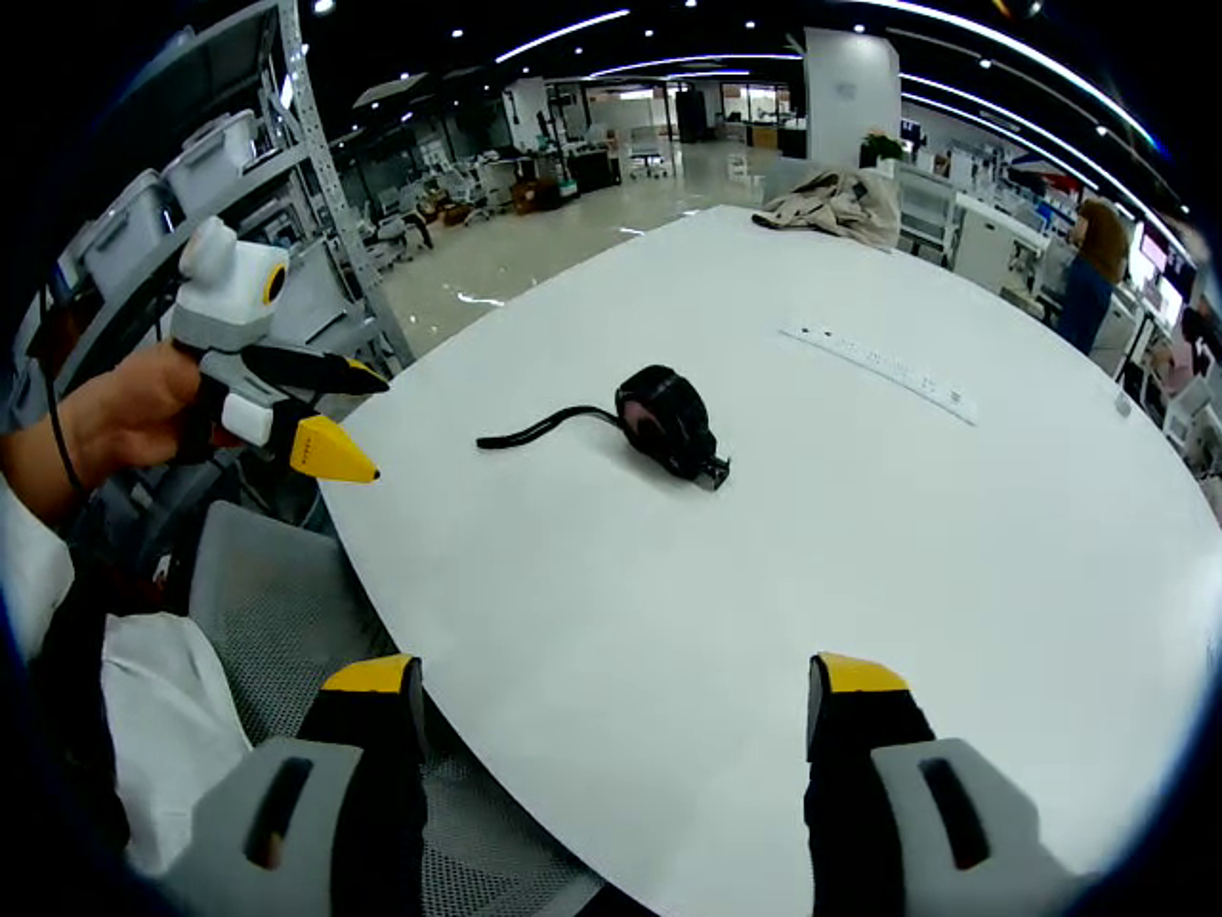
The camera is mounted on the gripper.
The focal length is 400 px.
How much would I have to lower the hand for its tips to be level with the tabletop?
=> The drop is 15.6 cm.
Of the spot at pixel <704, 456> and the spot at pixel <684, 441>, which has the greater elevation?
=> It's the spot at pixel <684, 441>.
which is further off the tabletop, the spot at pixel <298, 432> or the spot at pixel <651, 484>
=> It's the spot at pixel <298, 432>.
